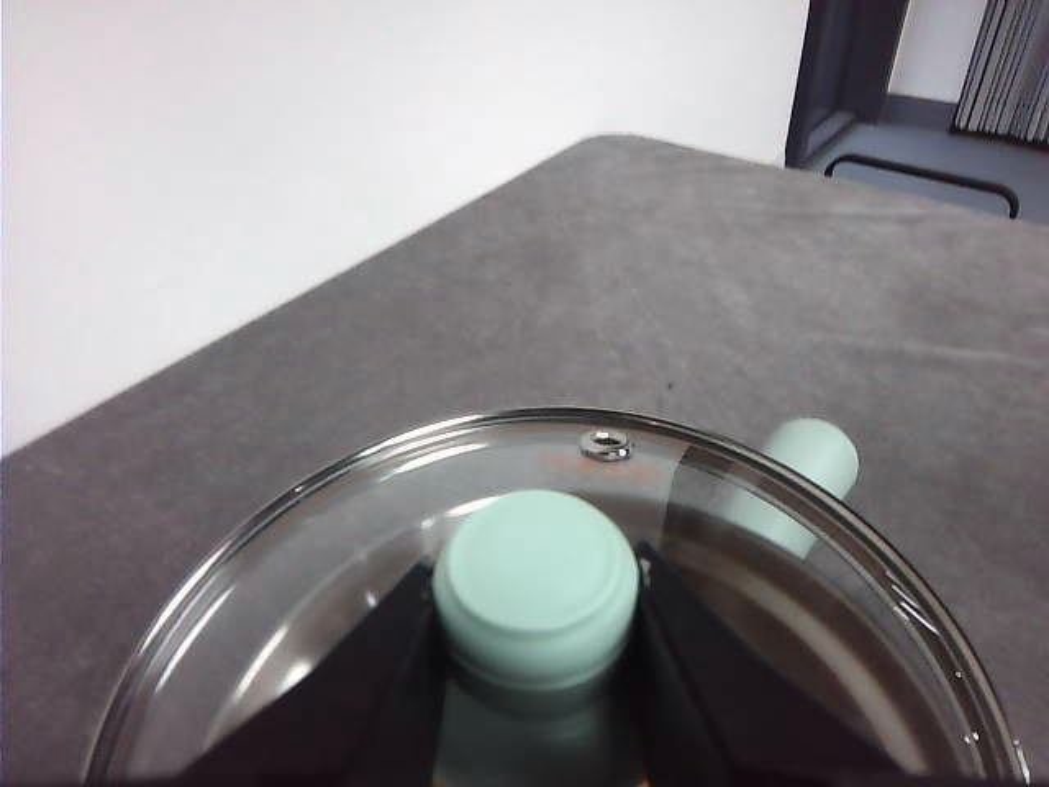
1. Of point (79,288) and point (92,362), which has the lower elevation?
Point (92,362).
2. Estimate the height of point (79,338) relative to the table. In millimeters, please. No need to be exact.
44 mm.
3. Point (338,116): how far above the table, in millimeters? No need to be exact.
115 mm.
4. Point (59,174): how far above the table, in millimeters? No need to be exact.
139 mm.
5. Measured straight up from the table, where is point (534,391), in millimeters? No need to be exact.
0 mm.
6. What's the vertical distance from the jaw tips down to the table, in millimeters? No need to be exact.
195 mm.
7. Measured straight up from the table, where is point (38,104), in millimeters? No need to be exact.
176 mm.
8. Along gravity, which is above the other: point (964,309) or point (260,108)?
Point (260,108).
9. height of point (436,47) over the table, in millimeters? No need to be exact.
139 mm.
